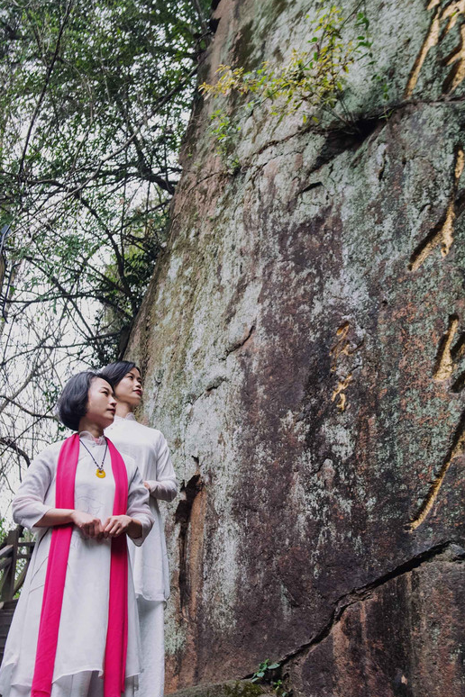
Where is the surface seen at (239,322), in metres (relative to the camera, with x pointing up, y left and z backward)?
(0.16, -0.04, -4.94)

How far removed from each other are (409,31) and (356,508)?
9.07ft

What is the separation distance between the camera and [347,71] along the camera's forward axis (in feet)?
15.2

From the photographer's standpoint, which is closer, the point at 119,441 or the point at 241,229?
the point at 119,441

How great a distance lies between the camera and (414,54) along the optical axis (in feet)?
14.4

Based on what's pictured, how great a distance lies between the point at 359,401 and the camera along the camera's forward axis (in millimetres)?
3836

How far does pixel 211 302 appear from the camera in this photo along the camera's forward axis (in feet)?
17.8

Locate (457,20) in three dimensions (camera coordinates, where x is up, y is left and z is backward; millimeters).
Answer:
(1785, -1222, -4216)

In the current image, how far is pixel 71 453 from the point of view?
302cm

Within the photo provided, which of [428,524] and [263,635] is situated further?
[263,635]

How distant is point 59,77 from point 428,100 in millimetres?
5660

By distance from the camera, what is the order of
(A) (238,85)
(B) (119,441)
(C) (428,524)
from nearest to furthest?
(C) (428,524) → (B) (119,441) → (A) (238,85)

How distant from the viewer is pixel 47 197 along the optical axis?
8118 millimetres

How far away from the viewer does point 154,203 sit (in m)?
9.41

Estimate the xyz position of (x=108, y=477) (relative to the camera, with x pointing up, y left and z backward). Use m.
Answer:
(-0.50, 0.48, -2.99)

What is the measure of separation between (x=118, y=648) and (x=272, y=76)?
3.68 meters

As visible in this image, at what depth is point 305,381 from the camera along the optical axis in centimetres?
421

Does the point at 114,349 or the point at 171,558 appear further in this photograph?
the point at 114,349

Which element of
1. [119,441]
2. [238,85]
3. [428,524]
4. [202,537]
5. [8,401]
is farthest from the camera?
[8,401]

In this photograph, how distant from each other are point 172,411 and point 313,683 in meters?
2.31

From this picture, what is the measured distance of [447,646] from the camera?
2.97 m

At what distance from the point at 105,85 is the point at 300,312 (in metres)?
5.28

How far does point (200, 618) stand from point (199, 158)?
3932mm
